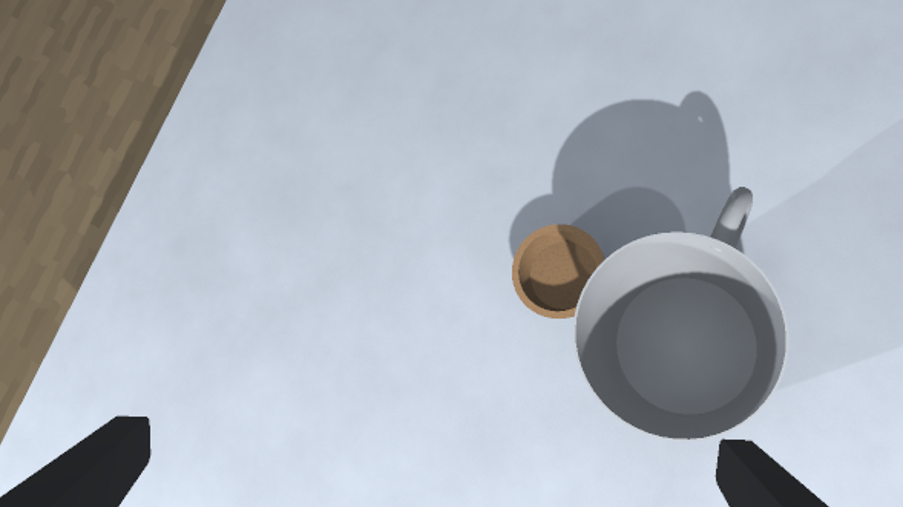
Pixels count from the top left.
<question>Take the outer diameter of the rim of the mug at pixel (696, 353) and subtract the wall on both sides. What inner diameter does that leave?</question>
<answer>90 millimetres</answer>
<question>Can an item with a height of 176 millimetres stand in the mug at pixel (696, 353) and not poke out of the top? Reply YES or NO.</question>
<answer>NO</answer>
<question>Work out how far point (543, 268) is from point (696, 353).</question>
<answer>98 millimetres</answer>
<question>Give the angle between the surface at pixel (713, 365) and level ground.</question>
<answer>0 degrees</answer>
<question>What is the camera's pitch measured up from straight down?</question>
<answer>22 degrees</answer>
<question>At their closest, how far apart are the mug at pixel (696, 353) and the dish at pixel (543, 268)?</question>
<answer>10 millimetres</answer>
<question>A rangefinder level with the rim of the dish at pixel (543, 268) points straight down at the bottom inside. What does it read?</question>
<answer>17 millimetres</answer>
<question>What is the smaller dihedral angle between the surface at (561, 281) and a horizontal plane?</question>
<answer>0 degrees</answer>
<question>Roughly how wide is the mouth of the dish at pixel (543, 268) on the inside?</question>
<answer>46 millimetres</answer>
